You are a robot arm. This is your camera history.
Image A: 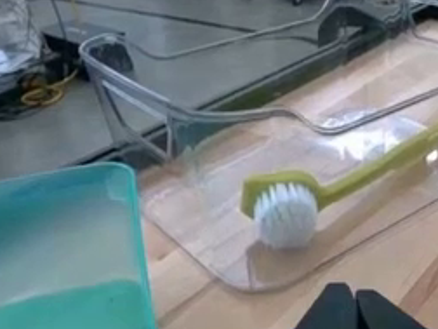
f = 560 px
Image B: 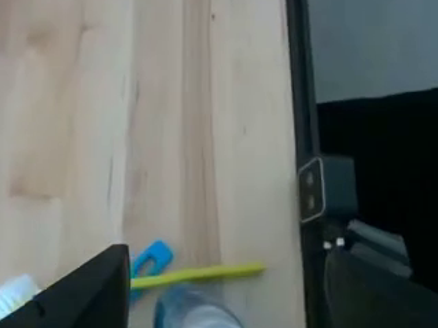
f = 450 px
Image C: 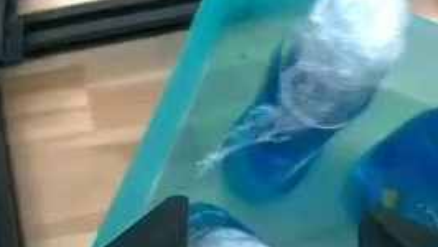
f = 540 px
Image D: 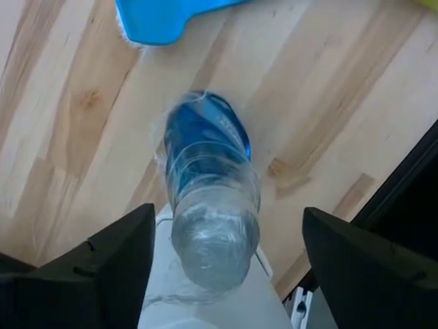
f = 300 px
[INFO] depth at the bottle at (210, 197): 0.3 ft
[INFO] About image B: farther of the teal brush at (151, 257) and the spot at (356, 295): the teal brush at (151, 257)
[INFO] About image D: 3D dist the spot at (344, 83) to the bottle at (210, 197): 0.7 ft
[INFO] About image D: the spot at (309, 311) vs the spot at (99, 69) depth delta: 0.4 ft
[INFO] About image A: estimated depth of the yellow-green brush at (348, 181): 1.1 ft
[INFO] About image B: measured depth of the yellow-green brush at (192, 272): 1.2 ft
